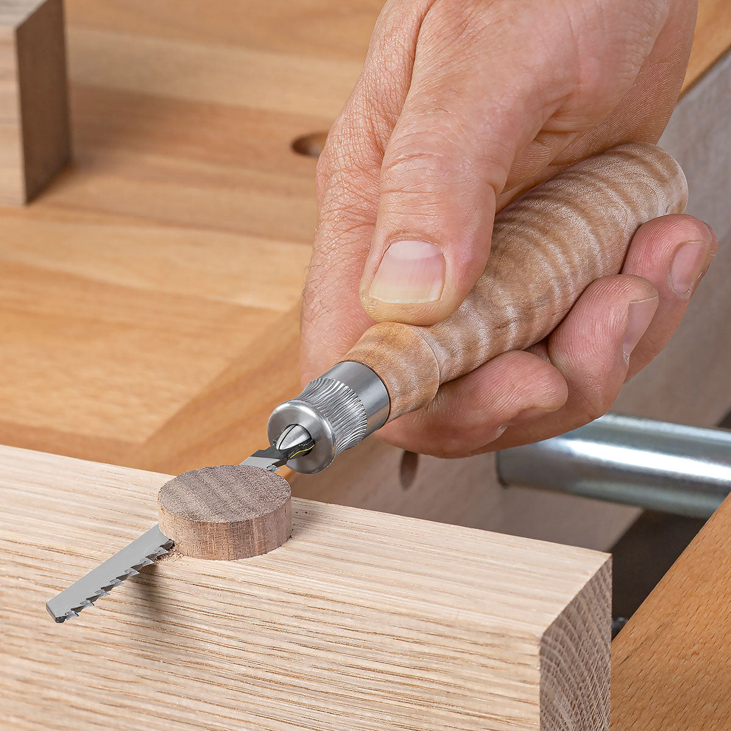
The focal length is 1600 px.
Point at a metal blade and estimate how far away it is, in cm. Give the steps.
Position in the image: (158, 538)
Edges: (52, 615), (307, 434)
Size in pixels = sqrt((307 - 52)**2 + (615 - 434)**2) = 313 px
Physical size ~ 6.5 cm
Distance = focal length * physical size / size in pixels = 1600 * 6.5 / 313 = 33.2 cm
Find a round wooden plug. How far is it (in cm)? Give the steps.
Position in the image: (226, 512)
Edges: (158, 512), (290, 511)
Size in pixels = sqrt((290 - 158)**2 + (512 - 511)**2) = 132 px
Physical size ~ 2.7 cm
Distance = focal length * physical size / size in pixels = 1600 * 2.7 / 132 = 32.7 cm
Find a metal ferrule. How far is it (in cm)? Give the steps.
Position in the image: (332, 413)
Edges: (273, 443), (379, 379)
Size in pixels = sqrt((379 - 273)**2 + (443 - 379)**2) = 124 px
Physical size ~ 2.9 cm
Distance = focal length * physical size / size in pixels = 1600 * 2.9 / 124 = 37.4 cm
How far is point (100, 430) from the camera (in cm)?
48.4
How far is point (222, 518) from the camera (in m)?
0.33
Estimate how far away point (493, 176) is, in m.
0.43
